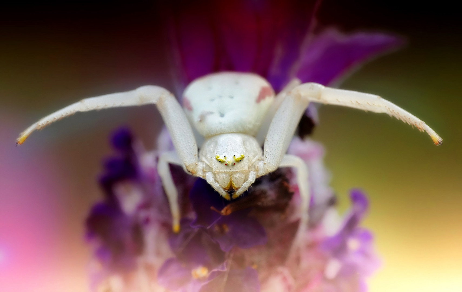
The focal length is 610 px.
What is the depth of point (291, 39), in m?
0.04
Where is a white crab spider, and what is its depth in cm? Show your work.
Pixel: (233, 130)
Edge pixels: (19, 136), (426, 127)
Apparent size = sqrt((426 - 19)^2 + (136 - 127)^2) = 407 px
Actual size ≈ 2.2 cm
Distance = focal length * actual size / apparent size = 610 * 2.2 / 407 = 3.3 cm
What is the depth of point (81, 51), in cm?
4.1
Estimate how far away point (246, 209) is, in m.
0.04
